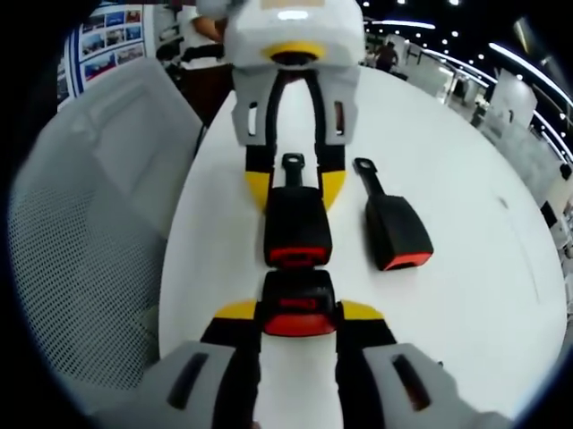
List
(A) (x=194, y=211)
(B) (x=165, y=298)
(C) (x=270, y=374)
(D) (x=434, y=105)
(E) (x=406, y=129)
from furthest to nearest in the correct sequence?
(D) (x=434, y=105) > (E) (x=406, y=129) > (A) (x=194, y=211) > (B) (x=165, y=298) > (C) (x=270, y=374)

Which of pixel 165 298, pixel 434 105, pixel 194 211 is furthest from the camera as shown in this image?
pixel 434 105

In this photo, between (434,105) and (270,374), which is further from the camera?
(434,105)

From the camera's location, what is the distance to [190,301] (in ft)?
0.43

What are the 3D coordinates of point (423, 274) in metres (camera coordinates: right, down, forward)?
(0.127, 0.054, 0.147)

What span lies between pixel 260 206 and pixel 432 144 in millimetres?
406

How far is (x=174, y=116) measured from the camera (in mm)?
223

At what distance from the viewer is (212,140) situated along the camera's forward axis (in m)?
0.27

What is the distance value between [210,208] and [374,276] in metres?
0.17

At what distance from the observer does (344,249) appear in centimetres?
16.4

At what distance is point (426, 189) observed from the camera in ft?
0.72

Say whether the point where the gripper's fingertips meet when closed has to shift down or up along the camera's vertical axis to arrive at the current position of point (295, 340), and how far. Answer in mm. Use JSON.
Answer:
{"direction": "down", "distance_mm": 27}

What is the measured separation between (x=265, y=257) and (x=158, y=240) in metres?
0.15

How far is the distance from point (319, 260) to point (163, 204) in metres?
0.21

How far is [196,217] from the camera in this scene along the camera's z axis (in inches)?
7.11

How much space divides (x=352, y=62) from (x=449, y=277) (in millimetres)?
215

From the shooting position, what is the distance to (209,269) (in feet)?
0.49

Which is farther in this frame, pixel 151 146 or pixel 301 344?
pixel 151 146

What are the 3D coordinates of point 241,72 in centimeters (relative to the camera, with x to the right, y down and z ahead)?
(-3.6, -10.2, 10.0)

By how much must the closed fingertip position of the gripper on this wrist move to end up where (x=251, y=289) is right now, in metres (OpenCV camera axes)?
(-0.037, -0.006, 0.016)

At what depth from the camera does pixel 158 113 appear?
7.44 inches

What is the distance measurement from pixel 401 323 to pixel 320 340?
7.1cm

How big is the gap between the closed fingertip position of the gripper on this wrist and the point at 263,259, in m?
0.05

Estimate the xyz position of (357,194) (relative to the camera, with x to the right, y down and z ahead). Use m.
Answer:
(0.074, -0.028, 0.206)

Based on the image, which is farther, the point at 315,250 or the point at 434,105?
the point at 434,105

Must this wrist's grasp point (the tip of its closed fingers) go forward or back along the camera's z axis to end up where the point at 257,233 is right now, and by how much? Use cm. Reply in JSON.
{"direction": "forward", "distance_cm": 4.6}

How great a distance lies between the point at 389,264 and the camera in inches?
5.30
